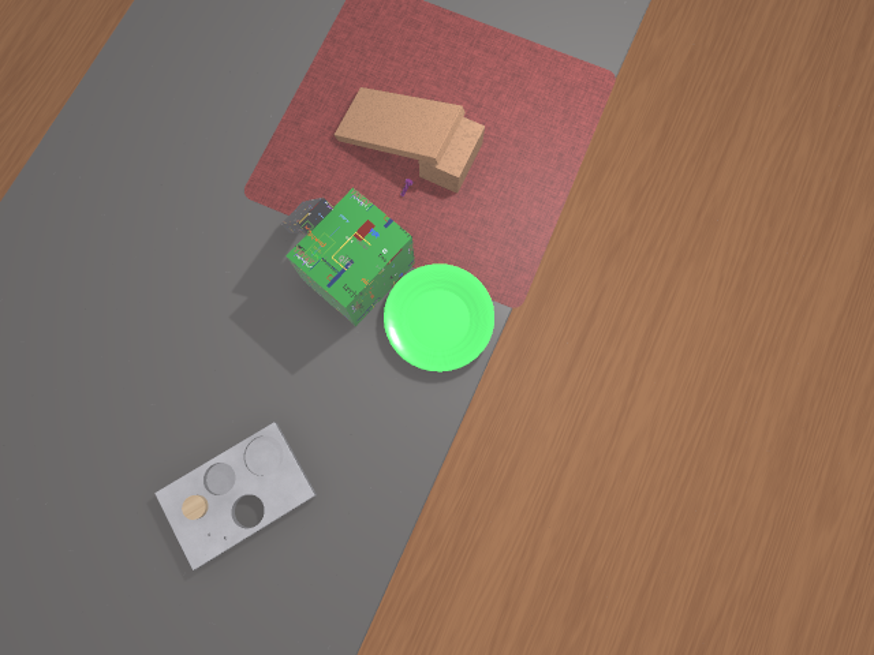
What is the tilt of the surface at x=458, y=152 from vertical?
90 deg
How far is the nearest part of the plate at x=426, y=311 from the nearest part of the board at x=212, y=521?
0.188 meters
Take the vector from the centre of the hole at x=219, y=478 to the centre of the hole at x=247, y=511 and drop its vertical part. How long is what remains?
0.058 meters
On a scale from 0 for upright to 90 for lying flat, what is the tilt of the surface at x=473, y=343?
63 deg
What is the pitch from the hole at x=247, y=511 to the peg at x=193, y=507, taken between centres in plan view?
0.067 meters
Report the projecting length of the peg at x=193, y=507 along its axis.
0.010 meters
